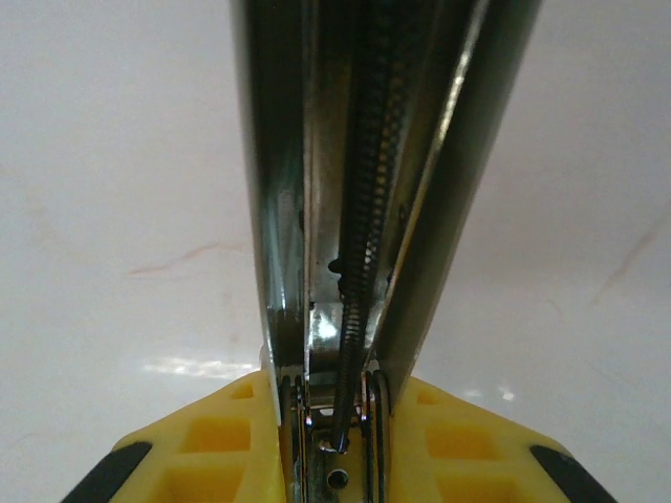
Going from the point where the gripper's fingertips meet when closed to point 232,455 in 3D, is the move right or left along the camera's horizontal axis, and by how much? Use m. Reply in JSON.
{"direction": "left", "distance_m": 0.017}

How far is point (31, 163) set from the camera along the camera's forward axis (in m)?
0.15

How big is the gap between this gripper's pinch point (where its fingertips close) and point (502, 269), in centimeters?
7.2

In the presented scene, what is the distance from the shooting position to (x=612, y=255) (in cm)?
12.8

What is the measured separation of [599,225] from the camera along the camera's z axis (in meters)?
0.13

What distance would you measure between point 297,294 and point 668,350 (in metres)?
0.13

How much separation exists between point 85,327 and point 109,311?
0.043 feet

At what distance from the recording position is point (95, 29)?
135mm

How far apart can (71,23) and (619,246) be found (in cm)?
19.1

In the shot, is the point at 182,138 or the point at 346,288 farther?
the point at 182,138

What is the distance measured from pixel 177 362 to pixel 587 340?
145mm

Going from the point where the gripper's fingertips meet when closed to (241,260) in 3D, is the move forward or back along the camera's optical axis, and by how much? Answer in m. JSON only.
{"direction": "forward", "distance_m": 0.050}

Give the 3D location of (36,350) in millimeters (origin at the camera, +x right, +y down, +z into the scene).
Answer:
(-118, 39, 162)

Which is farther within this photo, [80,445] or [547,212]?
[80,445]

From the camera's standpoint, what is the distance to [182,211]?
14.4cm

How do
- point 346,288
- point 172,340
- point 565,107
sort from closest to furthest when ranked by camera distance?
point 346,288 < point 565,107 < point 172,340

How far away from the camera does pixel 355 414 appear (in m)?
0.07

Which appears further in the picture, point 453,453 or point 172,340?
point 172,340

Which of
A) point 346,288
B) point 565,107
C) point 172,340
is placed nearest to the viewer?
point 346,288

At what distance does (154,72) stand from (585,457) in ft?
0.65

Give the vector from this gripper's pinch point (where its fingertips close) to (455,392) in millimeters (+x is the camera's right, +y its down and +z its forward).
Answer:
(42, 16, 50)

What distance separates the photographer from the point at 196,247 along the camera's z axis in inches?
5.73

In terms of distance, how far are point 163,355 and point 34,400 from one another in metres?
0.06

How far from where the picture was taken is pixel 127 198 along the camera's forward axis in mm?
145

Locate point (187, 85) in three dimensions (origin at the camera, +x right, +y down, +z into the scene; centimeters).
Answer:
(-4.8, -5.5, 13.5)

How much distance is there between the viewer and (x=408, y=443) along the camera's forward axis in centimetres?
6.6

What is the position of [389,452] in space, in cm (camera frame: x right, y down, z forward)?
(1.0, 3.5, 7.1)
